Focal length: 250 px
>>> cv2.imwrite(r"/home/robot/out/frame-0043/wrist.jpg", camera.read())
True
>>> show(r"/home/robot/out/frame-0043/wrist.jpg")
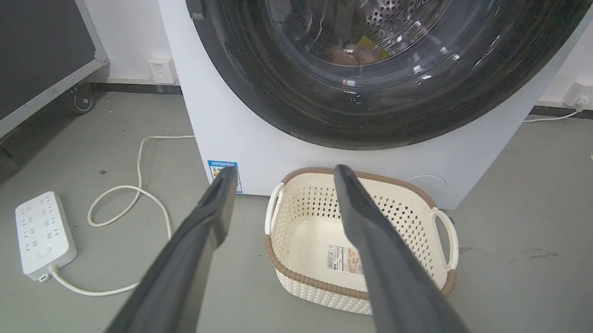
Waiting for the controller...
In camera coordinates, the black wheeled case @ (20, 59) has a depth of 644 millimetres.
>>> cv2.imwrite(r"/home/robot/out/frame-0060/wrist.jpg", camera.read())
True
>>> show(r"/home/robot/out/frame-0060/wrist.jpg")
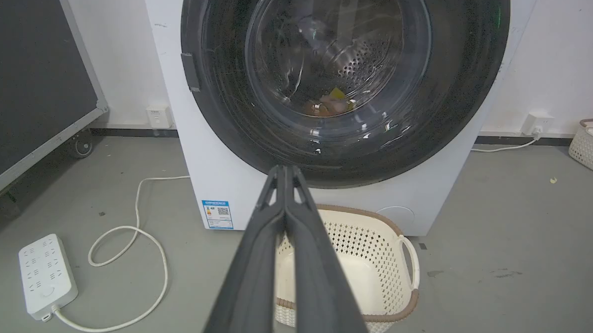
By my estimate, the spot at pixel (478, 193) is 870 millimetres from the camera.
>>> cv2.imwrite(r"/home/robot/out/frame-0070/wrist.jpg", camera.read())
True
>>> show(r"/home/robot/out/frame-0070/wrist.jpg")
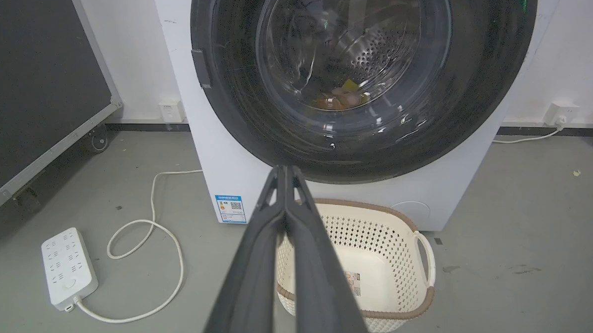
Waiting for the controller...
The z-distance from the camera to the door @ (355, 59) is 436 millimetres.
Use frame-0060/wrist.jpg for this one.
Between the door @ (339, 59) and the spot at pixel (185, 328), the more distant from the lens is the spot at pixel (185, 328).
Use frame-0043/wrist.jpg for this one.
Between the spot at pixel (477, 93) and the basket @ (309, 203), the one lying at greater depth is the basket @ (309, 203).
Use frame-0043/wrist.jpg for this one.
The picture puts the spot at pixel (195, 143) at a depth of 824 millimetres.
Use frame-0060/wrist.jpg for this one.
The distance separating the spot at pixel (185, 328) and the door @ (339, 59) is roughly 635 millimetres.
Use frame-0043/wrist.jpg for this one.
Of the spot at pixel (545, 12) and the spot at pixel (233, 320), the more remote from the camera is the spot at pixel (233, 320).
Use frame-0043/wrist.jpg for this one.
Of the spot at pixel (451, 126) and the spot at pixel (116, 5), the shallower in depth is the spot at pixel (451, 126).
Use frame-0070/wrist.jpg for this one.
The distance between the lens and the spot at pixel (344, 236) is 643 millimetres.
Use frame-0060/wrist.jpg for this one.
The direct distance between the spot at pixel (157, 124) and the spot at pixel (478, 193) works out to 1351 millimetres.
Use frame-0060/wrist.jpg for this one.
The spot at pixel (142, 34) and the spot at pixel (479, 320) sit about 1378 millimetres from each other.
